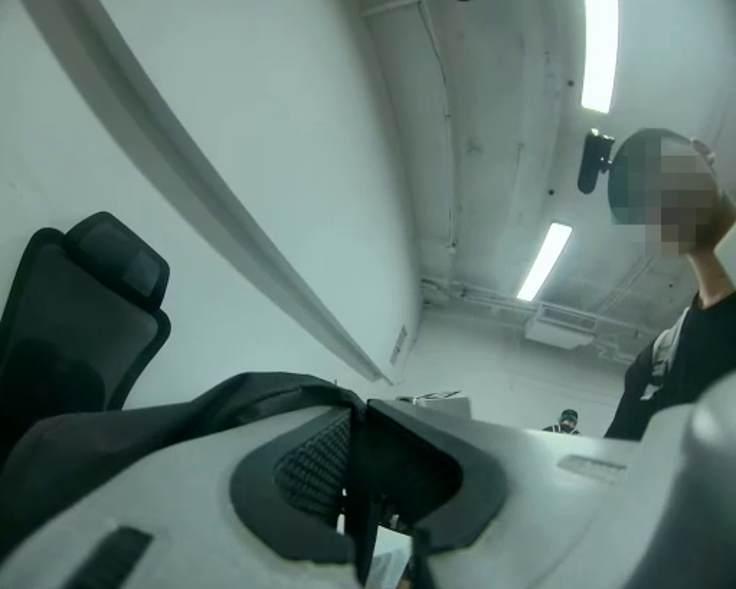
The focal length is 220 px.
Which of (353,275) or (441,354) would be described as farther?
(441,354)

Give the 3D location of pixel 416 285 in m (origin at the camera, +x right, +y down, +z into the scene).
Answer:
(0.766, -0.137, 3.374)

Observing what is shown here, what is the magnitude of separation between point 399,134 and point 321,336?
1978mm

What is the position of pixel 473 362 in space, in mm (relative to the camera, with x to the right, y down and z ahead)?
(1822, 1154, 3495)

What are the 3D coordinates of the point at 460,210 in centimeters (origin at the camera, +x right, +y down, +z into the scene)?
(110.8, -99.7, 243.6)

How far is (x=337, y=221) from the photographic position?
128.4 cm

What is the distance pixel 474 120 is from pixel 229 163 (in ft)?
6.738

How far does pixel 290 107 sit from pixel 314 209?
1.681 feet

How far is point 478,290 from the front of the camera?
336.0 centimetres

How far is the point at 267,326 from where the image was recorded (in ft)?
3.692

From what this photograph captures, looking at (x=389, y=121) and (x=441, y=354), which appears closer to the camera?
(x=389, y=121)

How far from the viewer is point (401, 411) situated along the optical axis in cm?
9.3

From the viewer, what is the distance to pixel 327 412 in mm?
96

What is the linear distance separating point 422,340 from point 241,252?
11.560 feet

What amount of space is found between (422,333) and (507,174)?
112.71 inches

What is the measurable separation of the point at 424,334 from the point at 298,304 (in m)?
3.066

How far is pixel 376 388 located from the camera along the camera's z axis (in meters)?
3.075

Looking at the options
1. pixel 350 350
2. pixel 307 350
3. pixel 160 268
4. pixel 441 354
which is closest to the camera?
pixel 160 268

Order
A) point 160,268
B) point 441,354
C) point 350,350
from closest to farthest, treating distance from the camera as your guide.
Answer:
1. point 160,268
2. point 350,350
3. point 441,354

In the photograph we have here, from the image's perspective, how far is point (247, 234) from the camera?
913 millimetres

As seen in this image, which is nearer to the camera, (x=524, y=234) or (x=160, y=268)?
(x=160, y=268)

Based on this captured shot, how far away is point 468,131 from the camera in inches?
66.00

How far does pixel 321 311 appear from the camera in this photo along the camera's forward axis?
58.58 inches
